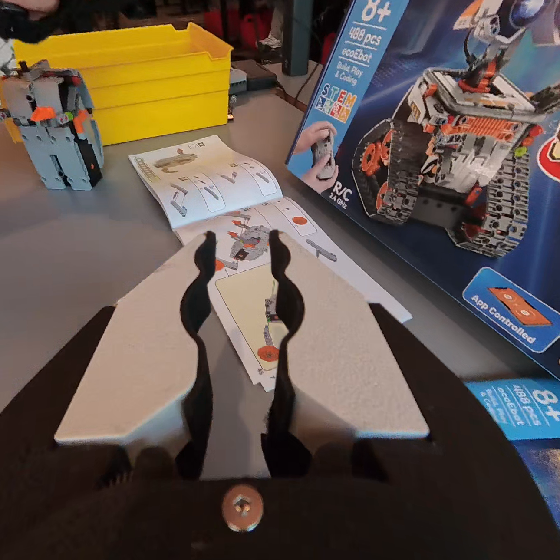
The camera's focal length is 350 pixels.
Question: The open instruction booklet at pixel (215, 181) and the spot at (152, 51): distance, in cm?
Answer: 38.1 cm

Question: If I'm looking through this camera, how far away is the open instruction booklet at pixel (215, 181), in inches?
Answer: 14.2 in

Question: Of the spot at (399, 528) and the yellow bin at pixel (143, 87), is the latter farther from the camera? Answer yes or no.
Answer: yes

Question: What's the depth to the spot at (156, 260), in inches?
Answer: 11.8 in

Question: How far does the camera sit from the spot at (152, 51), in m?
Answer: 0.561 m

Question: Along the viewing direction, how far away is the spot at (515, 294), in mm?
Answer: 225 mm

